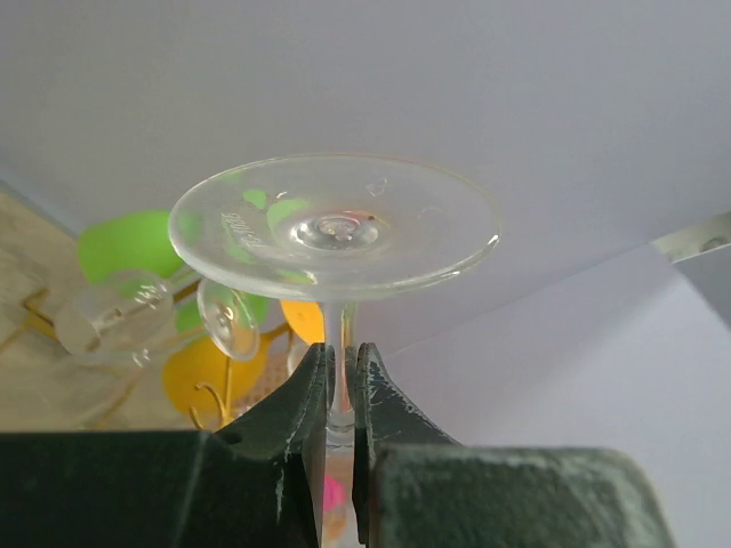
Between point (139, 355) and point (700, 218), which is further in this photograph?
point (700, 218)

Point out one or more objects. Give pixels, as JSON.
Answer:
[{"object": "clear wine glass", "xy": [335, 224]}]

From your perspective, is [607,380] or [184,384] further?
[607,380]

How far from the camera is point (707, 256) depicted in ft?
3.75

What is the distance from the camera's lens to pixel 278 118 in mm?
632

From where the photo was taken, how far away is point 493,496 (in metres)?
0.03

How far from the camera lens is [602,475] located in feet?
0.11

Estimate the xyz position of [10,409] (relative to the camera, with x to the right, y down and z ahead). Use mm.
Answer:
(-394, 143, 480)

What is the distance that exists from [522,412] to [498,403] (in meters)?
0.05

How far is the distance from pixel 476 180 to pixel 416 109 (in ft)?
0.62

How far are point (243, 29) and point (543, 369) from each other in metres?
0.84

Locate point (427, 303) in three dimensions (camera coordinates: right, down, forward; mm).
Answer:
(129, 57, 1019)

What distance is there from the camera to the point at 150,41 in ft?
1.74

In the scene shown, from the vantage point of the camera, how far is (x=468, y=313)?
42.57 inches

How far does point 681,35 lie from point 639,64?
0.197ft

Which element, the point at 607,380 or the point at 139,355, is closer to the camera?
the point at 139,355

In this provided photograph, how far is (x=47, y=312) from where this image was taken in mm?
570

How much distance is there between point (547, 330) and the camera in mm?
1005
